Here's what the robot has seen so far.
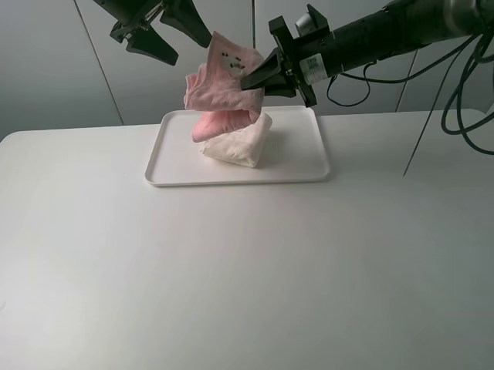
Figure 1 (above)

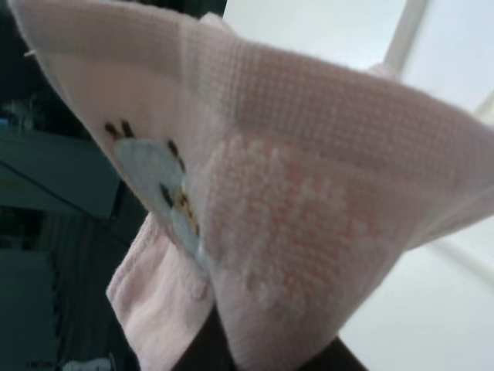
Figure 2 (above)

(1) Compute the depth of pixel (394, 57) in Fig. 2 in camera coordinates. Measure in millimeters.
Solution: 337 mm
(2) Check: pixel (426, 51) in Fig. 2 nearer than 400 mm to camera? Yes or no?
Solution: Yes
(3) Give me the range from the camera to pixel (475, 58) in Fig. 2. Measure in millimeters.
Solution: 284 mm
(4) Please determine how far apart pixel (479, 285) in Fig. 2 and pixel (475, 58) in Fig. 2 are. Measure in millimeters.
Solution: 134 mm
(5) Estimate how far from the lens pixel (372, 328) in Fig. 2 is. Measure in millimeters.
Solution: 341 mm
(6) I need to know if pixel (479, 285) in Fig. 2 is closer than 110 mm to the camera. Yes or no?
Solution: No
